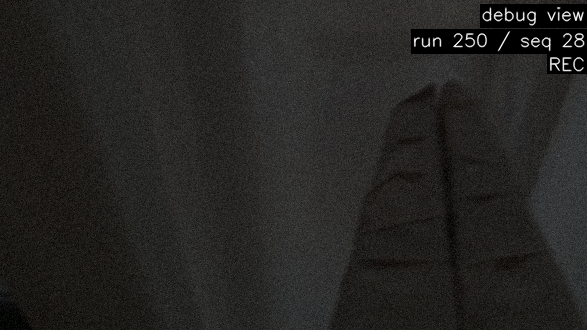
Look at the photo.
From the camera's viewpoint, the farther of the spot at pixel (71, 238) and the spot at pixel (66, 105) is the spot at pixel (71, 238).
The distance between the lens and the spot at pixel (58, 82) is 44.2 centimeters.
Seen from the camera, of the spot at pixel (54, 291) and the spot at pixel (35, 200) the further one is the spot at pixel (54, 291).
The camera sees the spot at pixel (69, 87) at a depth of 44.7 centimeters.
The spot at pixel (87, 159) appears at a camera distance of 50.0 centimeters.
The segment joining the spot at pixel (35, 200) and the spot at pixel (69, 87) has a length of 13.0 centimeters.
